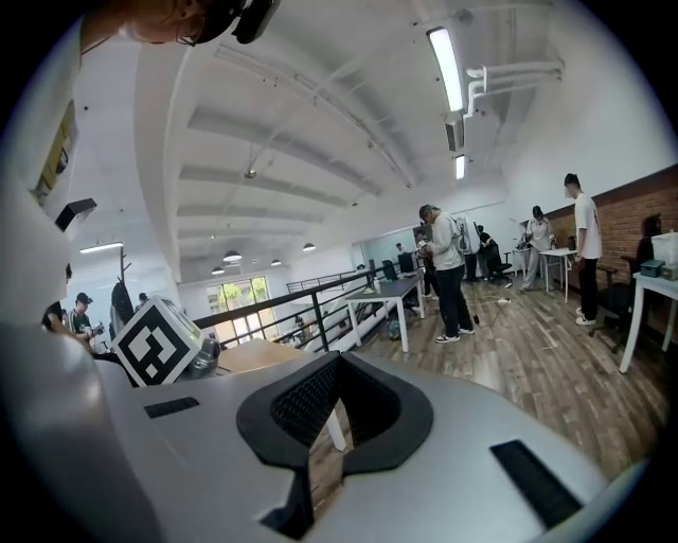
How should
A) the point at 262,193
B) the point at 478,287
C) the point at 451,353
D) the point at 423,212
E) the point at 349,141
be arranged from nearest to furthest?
1. the point at 451,353
2. the point at 423,212
3. the point at 349,141
4. the point at 478,287
5. the point at 262,193

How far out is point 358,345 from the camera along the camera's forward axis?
2.164 meters

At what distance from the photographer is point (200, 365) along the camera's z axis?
11.6cm

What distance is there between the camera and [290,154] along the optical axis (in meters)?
2.461

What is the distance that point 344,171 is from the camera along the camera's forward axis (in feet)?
12.057

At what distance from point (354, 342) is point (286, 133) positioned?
11.646 ft

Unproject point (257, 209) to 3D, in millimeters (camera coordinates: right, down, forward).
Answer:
(-2520, -1998, 4438)

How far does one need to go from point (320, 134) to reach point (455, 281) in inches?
124.94

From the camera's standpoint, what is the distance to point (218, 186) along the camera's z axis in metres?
2.823

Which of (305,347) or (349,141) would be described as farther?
(349,141)

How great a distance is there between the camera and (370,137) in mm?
2326

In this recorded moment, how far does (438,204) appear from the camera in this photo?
426.4cm

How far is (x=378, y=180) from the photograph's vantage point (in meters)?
4.514

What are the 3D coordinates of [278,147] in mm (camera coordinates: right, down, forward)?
(-1061, -2179, 2244)

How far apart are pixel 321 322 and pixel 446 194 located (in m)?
5.080

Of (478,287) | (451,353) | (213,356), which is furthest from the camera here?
(478,287)

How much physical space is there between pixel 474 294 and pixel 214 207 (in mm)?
6730

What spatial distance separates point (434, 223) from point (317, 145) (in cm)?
265.6

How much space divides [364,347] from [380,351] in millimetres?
272

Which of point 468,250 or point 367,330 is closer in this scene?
point 468,250

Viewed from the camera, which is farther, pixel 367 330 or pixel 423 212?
pixel 367 330

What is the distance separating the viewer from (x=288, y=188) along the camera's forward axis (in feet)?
12.509

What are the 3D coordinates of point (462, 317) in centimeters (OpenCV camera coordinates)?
(155.0, 54.9, 169.6)
